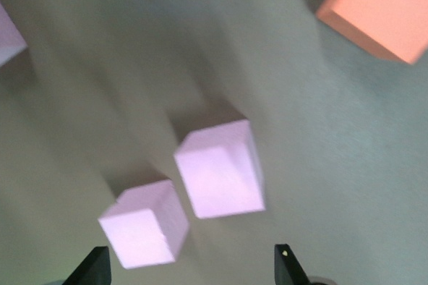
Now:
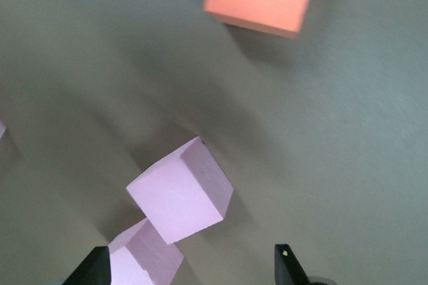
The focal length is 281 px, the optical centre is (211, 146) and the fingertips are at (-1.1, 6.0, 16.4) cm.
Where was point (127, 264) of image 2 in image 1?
[146, 225]
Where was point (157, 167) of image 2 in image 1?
[215, 144]
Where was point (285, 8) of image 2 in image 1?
[409, 37]
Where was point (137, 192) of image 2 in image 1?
[186, 163]
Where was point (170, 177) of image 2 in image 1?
[225, 158]
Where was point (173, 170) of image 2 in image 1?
[230, 151]
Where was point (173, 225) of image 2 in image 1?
[211, 202]
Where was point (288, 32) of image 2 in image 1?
[399, 61]
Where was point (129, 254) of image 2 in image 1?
[152, 218]
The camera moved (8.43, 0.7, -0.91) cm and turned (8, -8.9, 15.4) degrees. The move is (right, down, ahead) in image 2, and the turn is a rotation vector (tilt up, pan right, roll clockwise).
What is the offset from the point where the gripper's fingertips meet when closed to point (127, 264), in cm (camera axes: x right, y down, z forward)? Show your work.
Same point in image 1: (146, 225)
Lens distortion: small
Corrected for the turn = (146, 225) rotated by (-8, 8.9, -15.4) degrees = (217, 276)
Shift in x = 217 - 127 = 90 px
Pixels from centre = 217 - 211 = 6 px
Depth = (focal length · move right - pixels from centre · move ahead) / shift = (281 · 8.43 - 6 · (-0.91)) / 90 = (2368.83 - (-5.46)) / 90 = 2374.29 / 90 = 26.4 cm
Right of the camera = (x - centre x) · depth / focal length = (127 - 211) · 26.4 / 281 = -7.9 cm
Down from the camera = (y - centre y) · depth / focal length = (264 - 146) · 26.4 / 281 = 11.1 cm
From the fingertips = (right, down, depth) - fingertips = (-7.9, 11.1, 26.4) - (-1.1, 6.0, 16.4) = (-6.8, 5.1, 10.0) cm
Between the fingers? no
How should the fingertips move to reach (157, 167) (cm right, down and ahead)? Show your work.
Same point in image 1: (215, 144)
Lens distortion: small
Corrected for the turn = (215, 144) rotated by (-8, 8.9, -15.4) degrees = (264, 176)
Shift in x = 264 - 157 = 107 px
Pixels from centre = 264 - 211 = 53 px
Depth = (focal length · move right - pixels from centre · move ahead) / shift = (281 · 8.43 - 53 · (-0.91)) / 107 = (2368.83 - (-48.23)) / 107 = 2417.06 / 107 = 22.6 cm
Right of the camera = (x - centre x) · depth / focal length = (157 - 211) · 22.6 / 281 = -4.3 cm
Down from the camera = (y - centre y) · depth / focal length = (167 - 146) · 22.6 / 281 = 1.7 cm
From the fingertips = (right, down, depth) - fingertips = (-4.3, 1.7, 22.6) - (-1.1, 6.0, 16.4) = (-3.2, -4.3, 6.2) cm
Between the fingers? no
